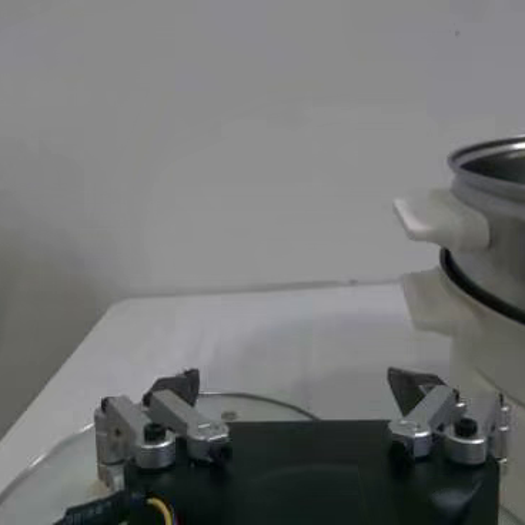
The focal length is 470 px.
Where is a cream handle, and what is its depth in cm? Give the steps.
Pixel: (440, 221)
Edge pixels: (400, 219), (485, 219)
Span in pixels = 485 - 400 = 85 px
Actual span ≈ 4.9 cm
Depth = focal length × actual span / span in pixels = 470 × 4.9 / 85 = 27.1 cm
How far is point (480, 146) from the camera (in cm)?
37.3
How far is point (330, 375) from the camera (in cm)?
48.0
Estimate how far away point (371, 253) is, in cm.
67.1
